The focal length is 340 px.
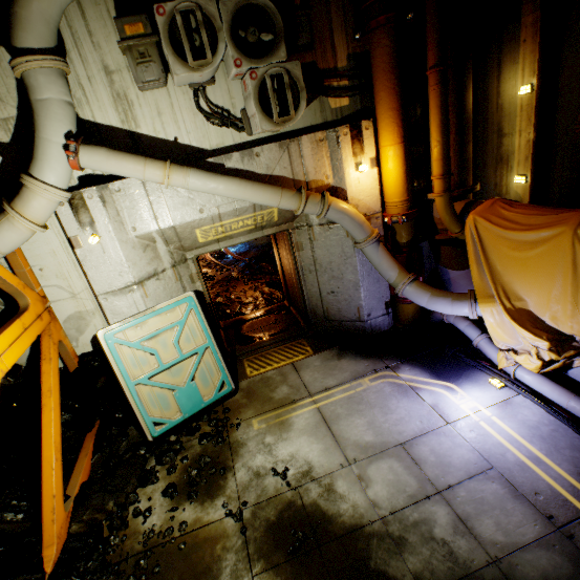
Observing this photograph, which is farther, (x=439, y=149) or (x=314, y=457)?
(x=439, y=149)

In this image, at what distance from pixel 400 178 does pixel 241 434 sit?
198 inches

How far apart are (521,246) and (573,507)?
10.1 ft

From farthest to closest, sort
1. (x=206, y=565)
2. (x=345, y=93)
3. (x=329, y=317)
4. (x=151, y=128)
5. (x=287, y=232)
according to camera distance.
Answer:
(x=329, y=317)
(x=287, y=232)
(x=345, y=93)
(x=151, y=128)
(x=206, y=565)

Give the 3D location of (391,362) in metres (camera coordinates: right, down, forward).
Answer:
(1.83, 1.31, 6.19)

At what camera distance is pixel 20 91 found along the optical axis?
14.7 feet

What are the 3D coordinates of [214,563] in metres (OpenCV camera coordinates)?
(-0.84, 3.02, 3.68)

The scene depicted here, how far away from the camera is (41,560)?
3783mm

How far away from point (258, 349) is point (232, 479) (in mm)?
3010

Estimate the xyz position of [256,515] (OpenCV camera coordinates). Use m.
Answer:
(-0.42, 2.75, 4.09)

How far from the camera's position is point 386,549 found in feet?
11.6

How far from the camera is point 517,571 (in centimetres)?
318

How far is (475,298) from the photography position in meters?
5.32

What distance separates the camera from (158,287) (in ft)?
18.7

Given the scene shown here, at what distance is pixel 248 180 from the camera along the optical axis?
17.1 feet

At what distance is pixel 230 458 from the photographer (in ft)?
16.2

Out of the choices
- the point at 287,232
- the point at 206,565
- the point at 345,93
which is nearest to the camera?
the point at 206,565

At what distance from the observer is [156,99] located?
4.99 metres

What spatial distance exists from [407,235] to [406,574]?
16.1 feet

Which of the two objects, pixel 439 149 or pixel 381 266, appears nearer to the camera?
pixel 439 149

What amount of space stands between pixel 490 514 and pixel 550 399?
1964mm

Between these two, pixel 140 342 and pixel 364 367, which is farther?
pixel 364 367

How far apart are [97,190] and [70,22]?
7.23 feet
